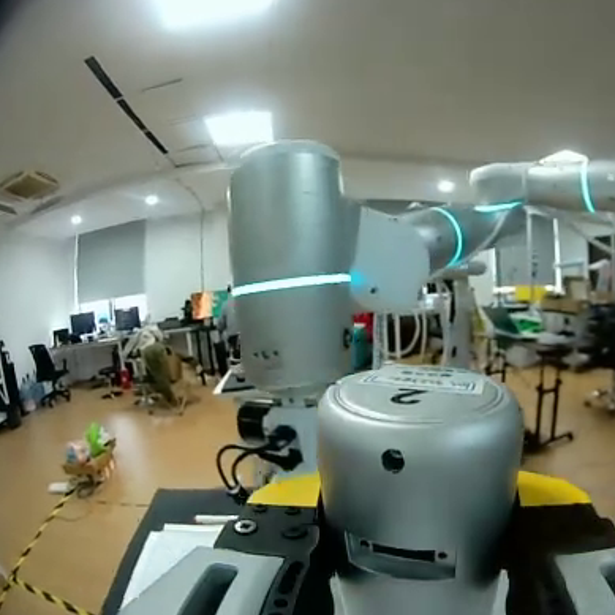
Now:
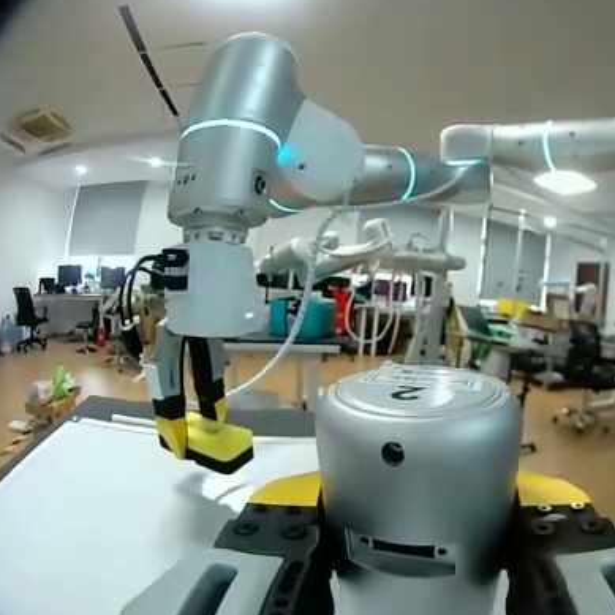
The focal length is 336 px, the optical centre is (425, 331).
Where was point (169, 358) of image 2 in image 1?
hidden
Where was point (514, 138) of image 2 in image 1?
[551, 179]
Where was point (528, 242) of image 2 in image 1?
[538, 226]
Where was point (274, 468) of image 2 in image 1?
hidden
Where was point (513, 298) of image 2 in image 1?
[529, 283]
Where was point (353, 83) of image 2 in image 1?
[342, 94]
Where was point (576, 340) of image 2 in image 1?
[596, 318]
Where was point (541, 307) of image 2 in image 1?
[557, 288]
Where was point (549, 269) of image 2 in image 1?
[560, 248]
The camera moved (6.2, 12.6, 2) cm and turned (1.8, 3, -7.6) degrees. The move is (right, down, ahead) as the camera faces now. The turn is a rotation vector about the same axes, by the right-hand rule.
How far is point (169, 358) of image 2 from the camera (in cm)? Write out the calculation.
Same point in image 1: hidden, so can't triangulate
Depth ≈ 22.6 cm
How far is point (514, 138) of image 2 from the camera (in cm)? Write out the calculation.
Same point in image 1: (551, 179)
Lens distortion: too large to triangulate
Depth ≈ 50.6 cm
